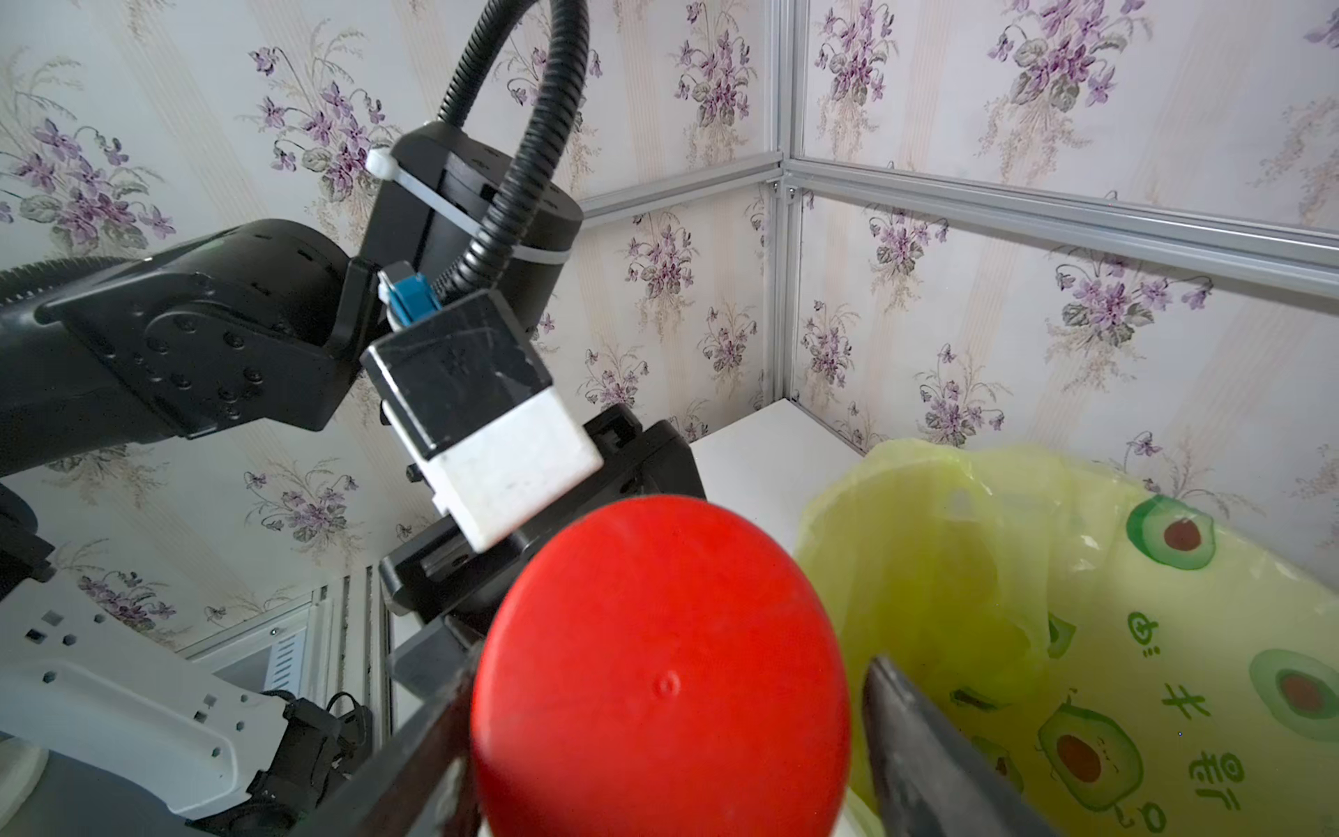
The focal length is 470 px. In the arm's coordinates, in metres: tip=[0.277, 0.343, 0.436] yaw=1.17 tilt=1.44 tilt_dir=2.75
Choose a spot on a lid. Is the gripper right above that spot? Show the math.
Lid: at (659, 680)
Spot straight below the gripper: (677, 683)
Offset right in the picture: about 0.000 m
Offset up in the picture: about -0.011 m
Picture right, in the arm's axes = (cos(yaw), sin(yaw)) = (cos(1.17), sin(1.17)) = (0.390, 0.921)
Picture up, in the arm's axes = (-sin(yaw), cos(yaw)) = (-0.921, 0.390)
Move = offset right * picture right + offset up * picture up = 0.000 * (0.390, 0.921) + (-0.011) * (-0.921, 0.390) = (0.010, -0.004) m
Goal = tip + move = (0.277, 0.343) + (0.010, -0.004) = (0.287, 0.339) m
Length of the move = sqrt(0.010^2 + (-0.004)^2) = 0.011 m
Lined up (within 0.02 m)? 0.011 < 0.02, so yes
